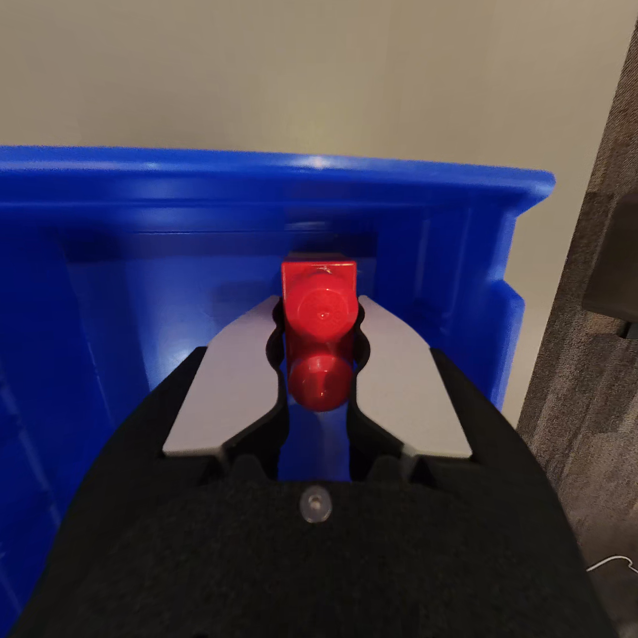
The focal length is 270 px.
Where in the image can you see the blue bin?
[138,214]

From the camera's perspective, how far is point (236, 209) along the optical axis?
0.102 m

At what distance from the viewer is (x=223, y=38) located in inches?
5.31

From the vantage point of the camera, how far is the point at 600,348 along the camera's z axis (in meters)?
1.100

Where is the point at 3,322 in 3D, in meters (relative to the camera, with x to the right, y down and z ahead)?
(-0.142, 0.002, 0.121)

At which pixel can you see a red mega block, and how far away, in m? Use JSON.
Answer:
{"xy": [319, 310], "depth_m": 0.093}

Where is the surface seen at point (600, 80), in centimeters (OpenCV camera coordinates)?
(16.8, -14.2, 16.0)

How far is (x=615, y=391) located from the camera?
1181 mm

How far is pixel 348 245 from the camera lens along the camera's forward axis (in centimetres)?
16.9

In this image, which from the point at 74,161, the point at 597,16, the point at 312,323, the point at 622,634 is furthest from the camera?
the point at 622,634

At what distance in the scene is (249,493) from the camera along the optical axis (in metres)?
0.051

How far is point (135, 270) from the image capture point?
0.521 feet

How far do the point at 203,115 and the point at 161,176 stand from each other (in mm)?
110

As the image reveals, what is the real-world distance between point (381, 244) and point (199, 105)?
0.406ft

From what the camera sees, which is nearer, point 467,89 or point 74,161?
point 74,161

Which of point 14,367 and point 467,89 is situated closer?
point 14,367

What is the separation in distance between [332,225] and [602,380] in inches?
63.09

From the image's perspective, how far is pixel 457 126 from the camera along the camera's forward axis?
0.159 metres

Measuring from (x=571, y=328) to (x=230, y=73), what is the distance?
140.0 centimetres
